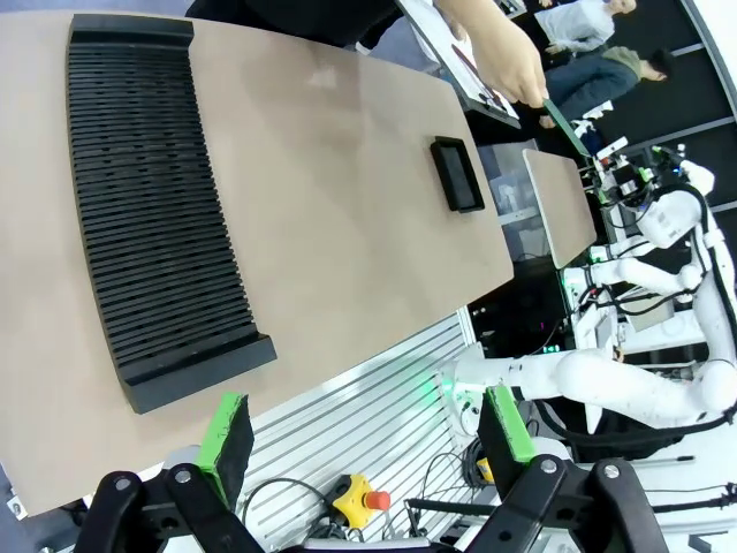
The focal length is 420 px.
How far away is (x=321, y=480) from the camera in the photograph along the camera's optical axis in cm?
72.0

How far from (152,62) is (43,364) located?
15.41 inches

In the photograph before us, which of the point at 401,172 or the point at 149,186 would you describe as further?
the point at 401,172

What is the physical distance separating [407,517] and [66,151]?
37.51 inches

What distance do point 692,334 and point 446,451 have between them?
3.779 meters

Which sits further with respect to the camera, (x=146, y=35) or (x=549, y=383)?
(x=549, y=383)

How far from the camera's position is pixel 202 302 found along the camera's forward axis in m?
0.452

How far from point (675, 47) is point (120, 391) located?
507.3 cm

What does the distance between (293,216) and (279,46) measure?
1.071ft

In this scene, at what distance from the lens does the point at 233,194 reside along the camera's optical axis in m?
0.538

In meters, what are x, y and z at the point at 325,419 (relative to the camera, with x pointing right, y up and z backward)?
(-0.081, -0.259, -0.761)

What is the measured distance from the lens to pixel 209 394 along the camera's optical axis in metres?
0.457

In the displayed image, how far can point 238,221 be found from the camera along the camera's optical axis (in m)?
0.537

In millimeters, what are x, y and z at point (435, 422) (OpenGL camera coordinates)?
(170, -349, -1000)

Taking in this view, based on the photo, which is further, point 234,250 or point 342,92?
point 342,92

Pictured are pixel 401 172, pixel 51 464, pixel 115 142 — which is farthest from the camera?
pixel 401 172

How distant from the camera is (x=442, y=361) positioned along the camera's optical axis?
106.6 centimetres

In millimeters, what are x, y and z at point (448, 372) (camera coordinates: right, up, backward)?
(207, -230, -1042)

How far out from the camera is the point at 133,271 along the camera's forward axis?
400 mm

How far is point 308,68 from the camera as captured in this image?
0.692 meters

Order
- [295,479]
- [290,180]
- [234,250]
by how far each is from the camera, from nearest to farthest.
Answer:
[234,250], [290,180], [295,479]

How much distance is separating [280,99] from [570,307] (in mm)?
1799

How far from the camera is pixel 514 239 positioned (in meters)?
2.813
